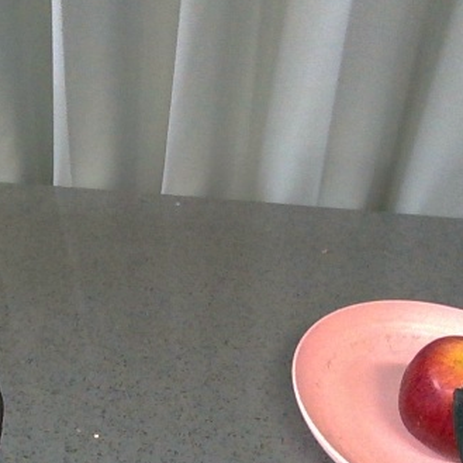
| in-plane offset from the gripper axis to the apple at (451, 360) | right: 6.9 inches / down: 6.4 inches |
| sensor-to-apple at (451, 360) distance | 14.5 inches |
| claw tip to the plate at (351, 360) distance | 15.7 inches |
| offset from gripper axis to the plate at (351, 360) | right: 5.6 inches / down: 8.9 inches |
